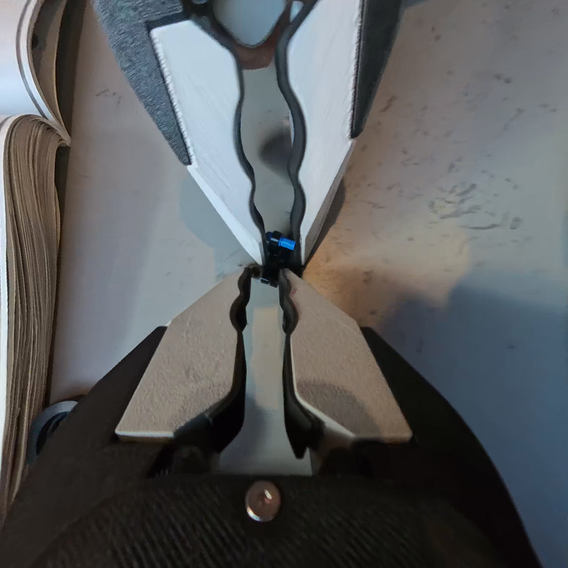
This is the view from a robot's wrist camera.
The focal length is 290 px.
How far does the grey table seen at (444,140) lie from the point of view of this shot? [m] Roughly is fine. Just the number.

0.18

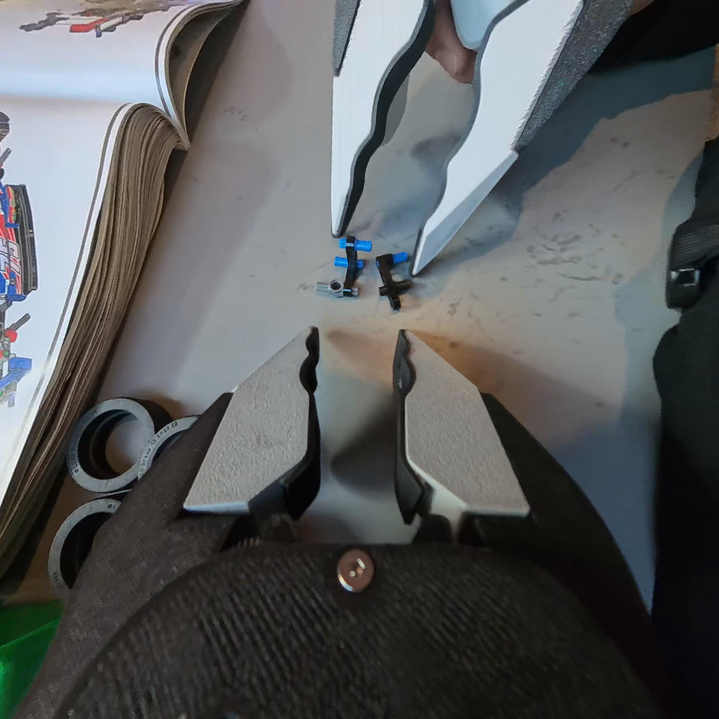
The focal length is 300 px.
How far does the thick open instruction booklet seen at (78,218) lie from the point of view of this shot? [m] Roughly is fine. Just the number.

0.15

